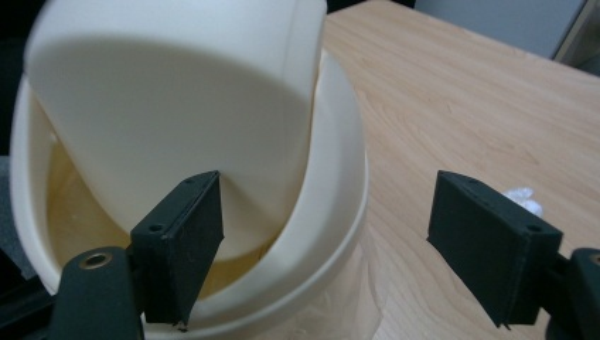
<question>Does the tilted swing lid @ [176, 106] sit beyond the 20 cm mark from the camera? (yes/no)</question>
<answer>no</answer>
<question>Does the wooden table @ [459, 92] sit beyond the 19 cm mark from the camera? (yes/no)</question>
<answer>yes</answer>
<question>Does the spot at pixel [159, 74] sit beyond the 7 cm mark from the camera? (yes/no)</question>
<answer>yes</answer>
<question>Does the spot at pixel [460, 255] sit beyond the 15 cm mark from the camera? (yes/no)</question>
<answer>no</answer>
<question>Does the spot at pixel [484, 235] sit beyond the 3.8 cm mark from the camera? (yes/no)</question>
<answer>yes</answer>
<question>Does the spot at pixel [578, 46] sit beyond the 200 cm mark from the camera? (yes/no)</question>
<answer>no</answer>
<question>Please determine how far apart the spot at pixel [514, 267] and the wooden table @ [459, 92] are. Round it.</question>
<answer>36 cm</answer>
